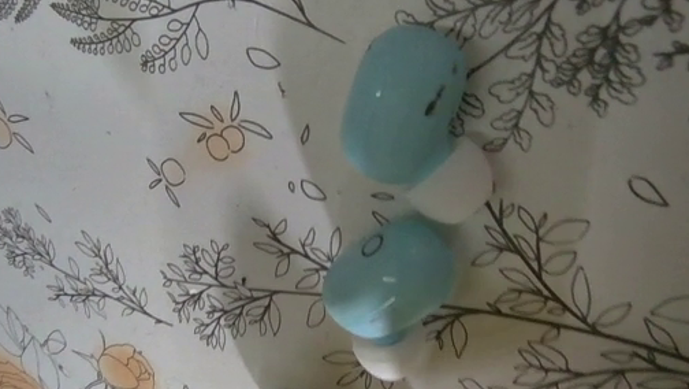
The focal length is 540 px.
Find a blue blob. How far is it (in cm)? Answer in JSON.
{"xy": [409, 84], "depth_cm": 6.8}
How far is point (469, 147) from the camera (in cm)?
7.8
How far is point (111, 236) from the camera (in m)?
0.120
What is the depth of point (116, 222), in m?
0.118
